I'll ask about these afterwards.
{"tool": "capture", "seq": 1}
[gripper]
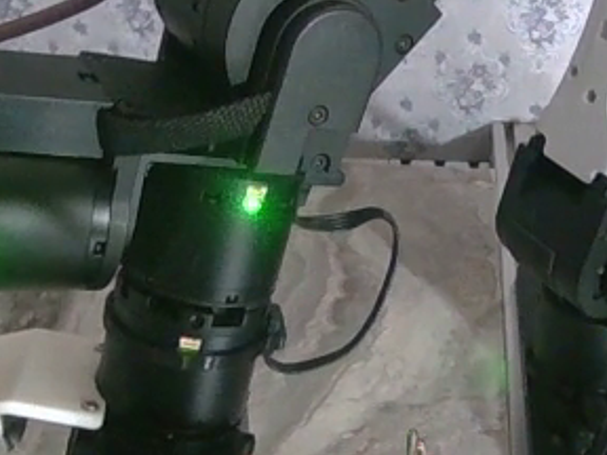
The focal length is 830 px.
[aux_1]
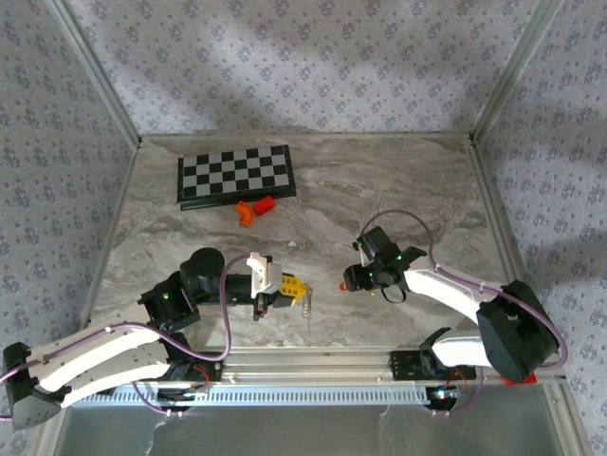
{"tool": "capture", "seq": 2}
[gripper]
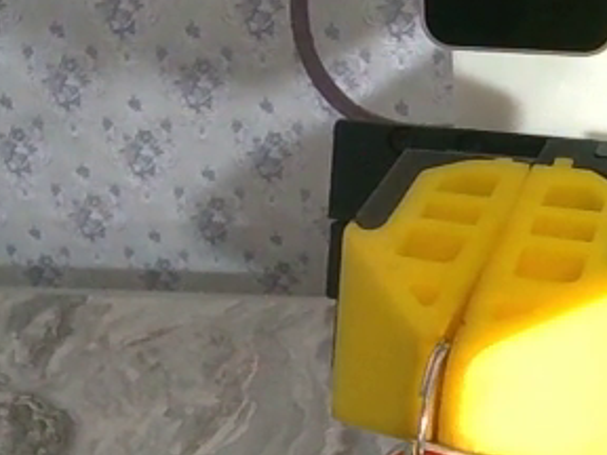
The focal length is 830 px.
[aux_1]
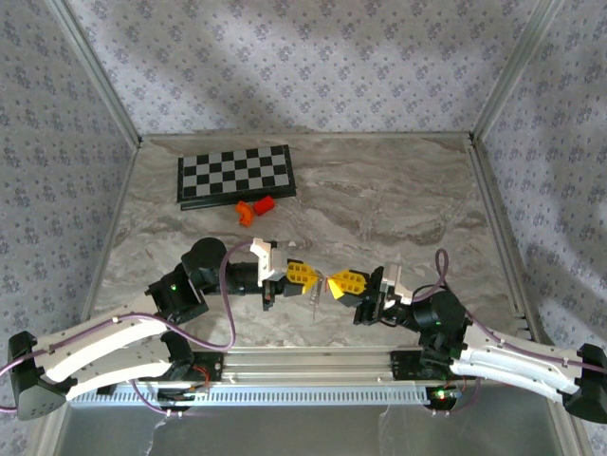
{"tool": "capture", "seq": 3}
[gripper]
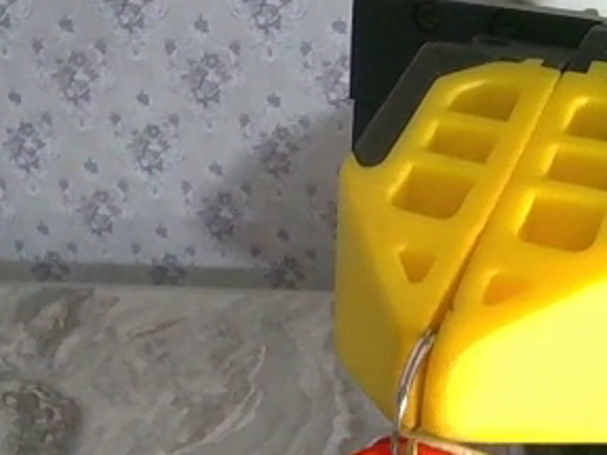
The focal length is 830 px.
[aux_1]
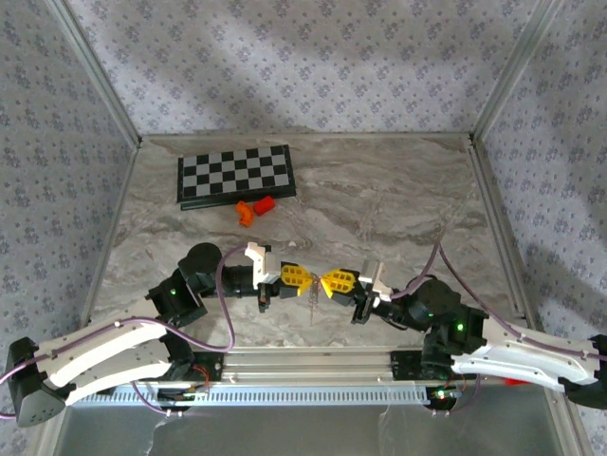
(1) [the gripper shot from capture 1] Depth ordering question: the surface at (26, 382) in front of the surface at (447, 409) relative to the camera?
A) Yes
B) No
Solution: A
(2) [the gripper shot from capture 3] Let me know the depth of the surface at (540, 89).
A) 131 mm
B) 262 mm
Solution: A
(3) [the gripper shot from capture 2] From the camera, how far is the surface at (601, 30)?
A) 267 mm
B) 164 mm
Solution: B
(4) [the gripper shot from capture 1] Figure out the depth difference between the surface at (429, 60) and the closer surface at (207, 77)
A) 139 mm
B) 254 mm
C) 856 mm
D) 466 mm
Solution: D
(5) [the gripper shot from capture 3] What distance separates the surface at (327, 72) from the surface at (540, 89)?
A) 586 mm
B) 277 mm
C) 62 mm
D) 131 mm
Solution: A
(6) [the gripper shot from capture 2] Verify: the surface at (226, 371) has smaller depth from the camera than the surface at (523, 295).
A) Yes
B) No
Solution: B
